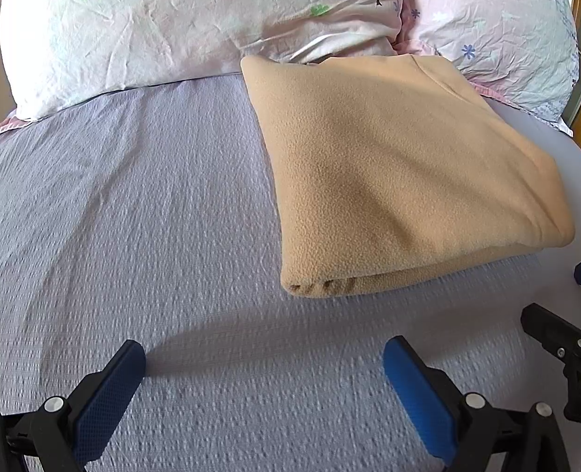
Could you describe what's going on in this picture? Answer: A folded piece of soft tan fabric lies on a smooth grey sheet, with pale patterned pillows behind it. Black gripper parts with blue pads reach in from the lower edge of the view.
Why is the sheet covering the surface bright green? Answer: The sheet isn't bright green; it is a plain grey.
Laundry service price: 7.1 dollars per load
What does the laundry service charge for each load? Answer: The laundry service charges 7.1 dollars per load.
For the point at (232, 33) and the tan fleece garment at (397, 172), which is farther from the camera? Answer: Of the two, the point at (232, 33) and the tan fleece garment at (397, 172), the farther is the point at (232, 33).
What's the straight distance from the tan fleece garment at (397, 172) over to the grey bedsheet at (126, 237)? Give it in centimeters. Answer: distance from the tan fleece garment at (397, 172) to the grey bedsheet at (126, 237) is roughly 15.7 cm
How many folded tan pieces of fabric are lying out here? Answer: There is one folded tan piece of fabric.
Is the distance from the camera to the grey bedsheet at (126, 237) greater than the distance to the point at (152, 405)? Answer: Yes.
